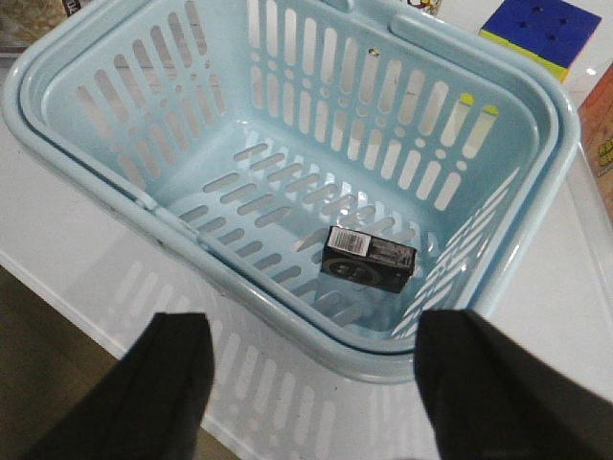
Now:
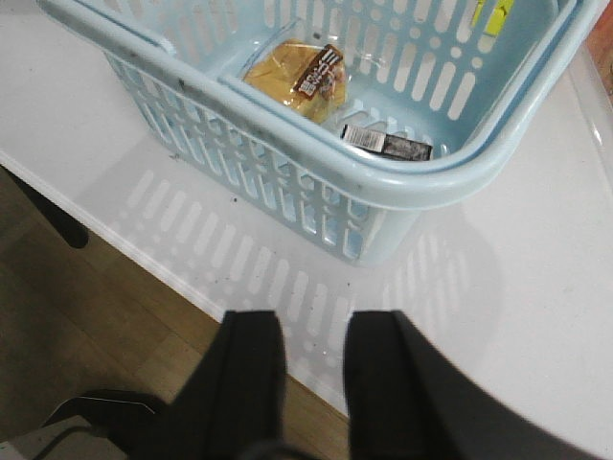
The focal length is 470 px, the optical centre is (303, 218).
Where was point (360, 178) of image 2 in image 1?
[337, 359]
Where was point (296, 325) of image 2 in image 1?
[282, 434]
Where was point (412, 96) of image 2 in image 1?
[399, 184]
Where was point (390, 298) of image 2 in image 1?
[378, 401]
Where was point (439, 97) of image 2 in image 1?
[425, 189]
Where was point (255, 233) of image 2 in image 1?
[242, 330]
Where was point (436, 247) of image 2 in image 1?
hidden
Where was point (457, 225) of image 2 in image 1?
hidden
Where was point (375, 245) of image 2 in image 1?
hidden
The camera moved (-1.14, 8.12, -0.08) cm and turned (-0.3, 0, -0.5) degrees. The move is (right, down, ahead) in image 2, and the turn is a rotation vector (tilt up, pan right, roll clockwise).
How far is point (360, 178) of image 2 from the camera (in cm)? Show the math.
Match in image 1: (337, 359)
Lens distortion: small
Corrected for the turn = (337, 359) rotated by (0.3, 0, 0.5) degrees = (336, 357)
Shift in y = 357 - 178 = 179 px
Pixels from centre = 357 - 218 = 139 px
Depth = (focal length * move down - pixels from centre * move ahead) / shift = (470 * 8.12 - 139 * (-0.08)) / 179 = (3816.4 - (-11.12)) / 179 = 3827.52 / 179 = 21.4 cm
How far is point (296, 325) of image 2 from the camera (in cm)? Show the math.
Match in image 1: (282, 434)
Lens distortion: small
Corrected for the turn = (282, 434) rotated by (0.3, 0, 0.5) degrees = (280, 431)
Shift in y = 431 - 325 = 106 px
Pixels from centre = 431 - 218 = 213 px
Depth = (focal length * move down - pixels from centre * move ahead) / shift = (470 * 8.12 - 213 * (-0.08)) / 106 = (3816.4 - (-17.04)) / 106 = 3833.44 / 106 = 36.2 cm
